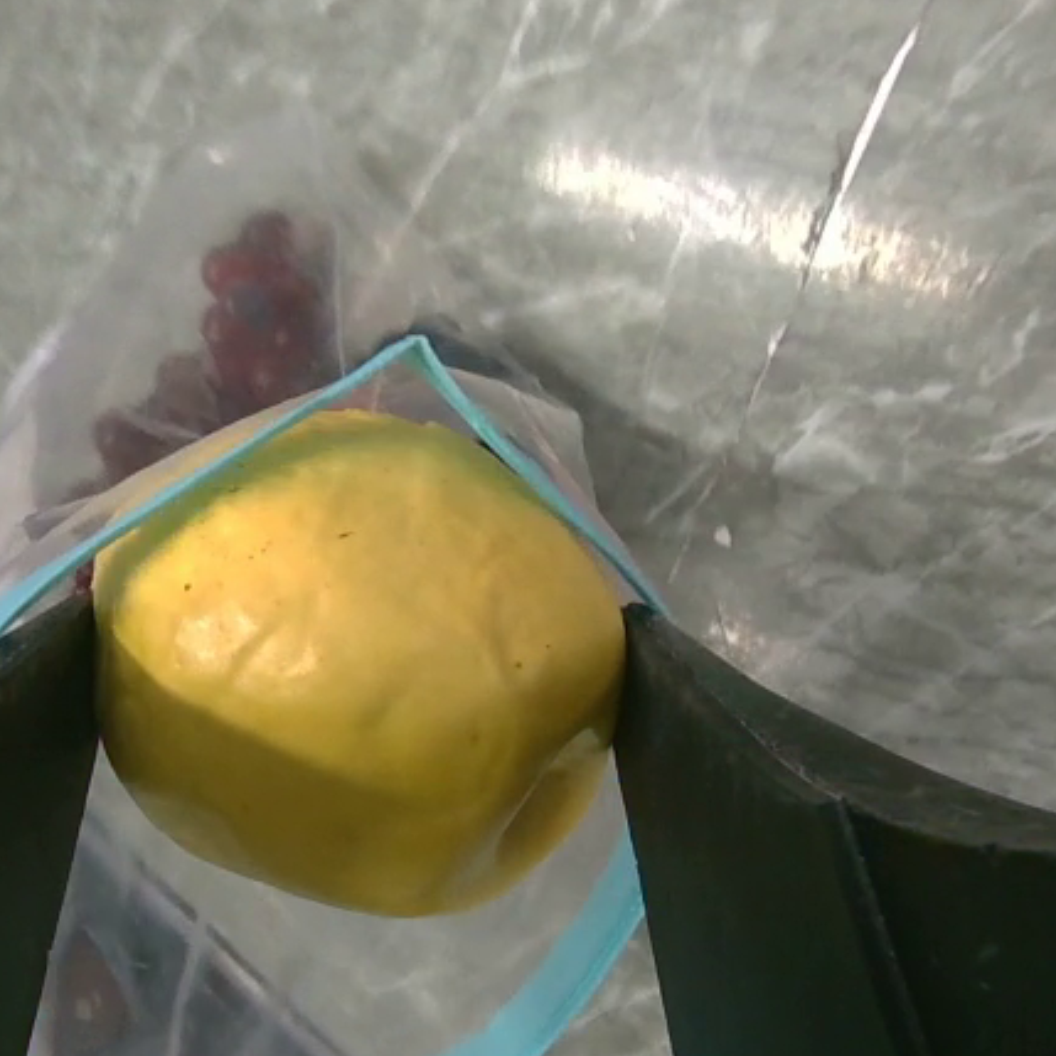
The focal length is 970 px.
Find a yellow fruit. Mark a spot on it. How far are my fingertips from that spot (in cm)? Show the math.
Where the fingertips would meet: at (355, 622), depth ~ 14.9 cm
Yellow fruit: at (363, 643), depth ~ 11.4 cm
Forward = object depth - fingertip depth = 11.4 - 14.9 = -3.5 cm
Right of the fingertips ~ 0.2 cm
Down from the fingertips ~ -0.2 cm
Total distance = sqrt(forward**2 + right**2 + down**2) = sqrt((-3.5)**2 + 0.2**2 + (-0.2)**2) = 3.5 cm
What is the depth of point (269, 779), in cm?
11.3
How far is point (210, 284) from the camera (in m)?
0.38
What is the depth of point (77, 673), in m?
0.13
